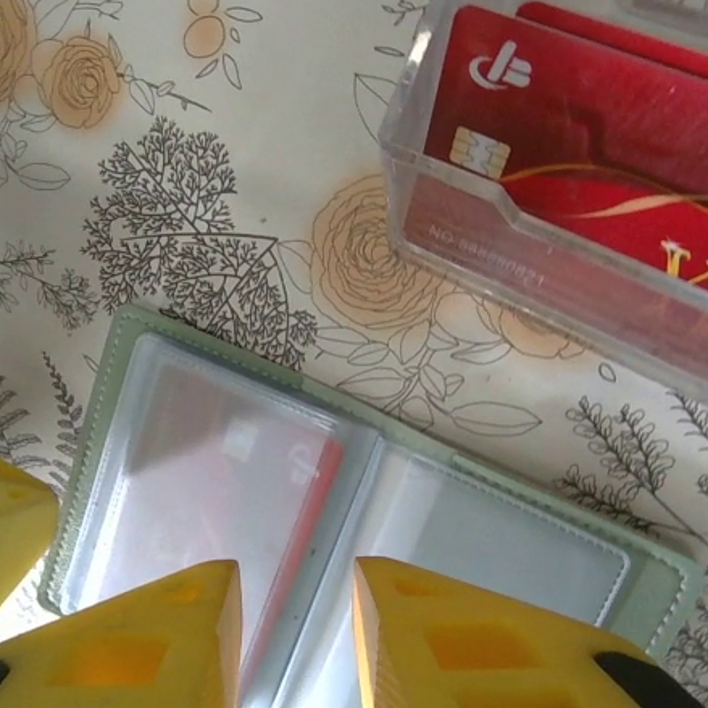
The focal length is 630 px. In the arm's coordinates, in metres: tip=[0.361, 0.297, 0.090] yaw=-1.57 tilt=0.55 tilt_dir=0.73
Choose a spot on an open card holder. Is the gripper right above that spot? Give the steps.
Open card holder: at (495, 544)
Going straight down, the gripper lands at: (395, 483)
Gap right in the picture ≈ 0.023 m
Gap up in the picture ≈ -0.013 m
Picture right, in the arm's axes = (cos(yaw), sin(yaw)) = (cos(-1.57), sin(-1.57)) = (0.001, -1.000)
Picture up, in the arm's axes = (-sin(yaw), cos(yaw)) = (1.000, 0.001)
Move = gap right * picture right + gap up * picture up = 0.023 * (0.001, -1.000) + (-0.013) * (1.000, 0.001) = (-0.013, -0.023) m
New position = tip + move = (0.361, 0.297) + (-0.013, -0.023) = (0.348, 0.274) m
Distance to move = sqrt((-0.013)^2 + (-0.023)^2) = 0.026 m
Lined up (within 0.02 m)? 0.026 >= 0.02, so no
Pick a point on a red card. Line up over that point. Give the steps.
Red card: at (308, 479)
Going straight down, the gripper lands at: (395, 483)
Gap right in the picture ≈ -0.021 m
Gap up in the picture ≈ 0.000 m
Picture right, in the arm's axes = (cos(yaw), sin(yaw)) = (cos(-1.57), sin(-1.57)) = (0.001, -1.000)
Picture up, in the arm's axes = (-sin(yaw), cos(yaw)) = (1.000, 0.001)
Move = gap right * picture right + gap up * picture up = -0.021 * (0.001, -1.000) + 0.000 * (1.000, 0.001) = (0.000, 0.021) m
New position = tip + move = (0.361, 0.297) + (0.000, 0.021) = (0.361, 0.318) m
Distance to move = sqrt(0.000^2 + 0.021^2) = 0.021 m
Lined up before moving (within 0.02 m)? 0.021 >= 0.02, so no
